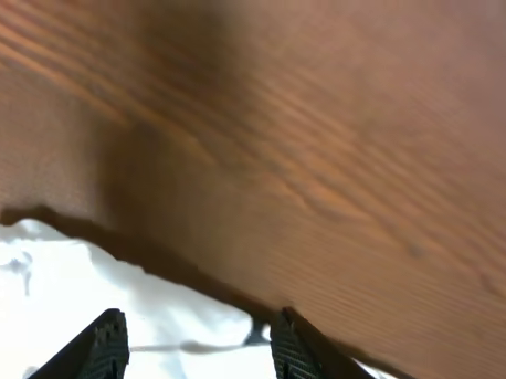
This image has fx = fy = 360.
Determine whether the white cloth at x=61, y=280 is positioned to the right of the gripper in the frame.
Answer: nope
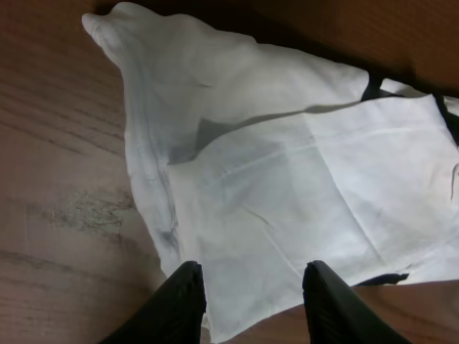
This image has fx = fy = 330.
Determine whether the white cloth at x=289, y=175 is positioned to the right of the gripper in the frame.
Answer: yep
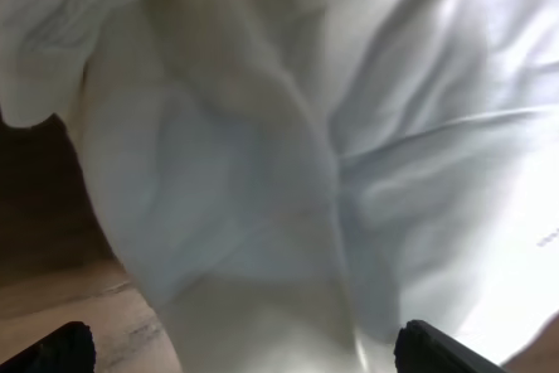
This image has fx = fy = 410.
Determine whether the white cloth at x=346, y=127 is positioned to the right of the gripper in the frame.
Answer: yep
